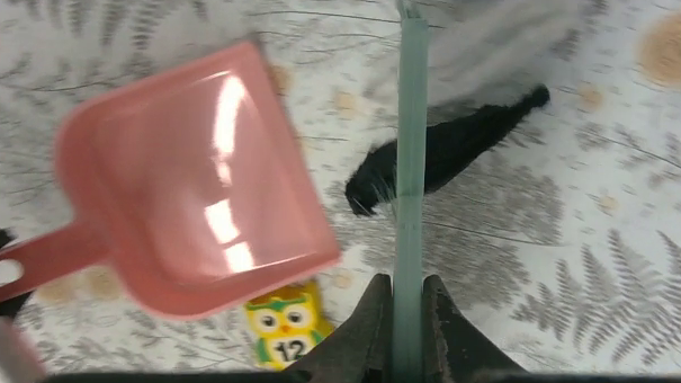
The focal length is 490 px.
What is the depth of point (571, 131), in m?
0.29
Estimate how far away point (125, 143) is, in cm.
30.3
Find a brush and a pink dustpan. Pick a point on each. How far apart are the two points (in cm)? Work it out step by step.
Brush: pixel (460, 137), depth ≈ 29.2 cm
Pink dustpan: pixel (182, 175), depth ≈ 31.4 cm
Gap in the image plane ≈ 17.9 cm
Depth gap = 31.4 - 29.2 = 2.2 cm
Distance = sqrt(gap in the image plane^2 + depth gap^2) = sqrt(17.9^2 + 2.2^2) = 18.0 cm
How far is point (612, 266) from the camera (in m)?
0.32
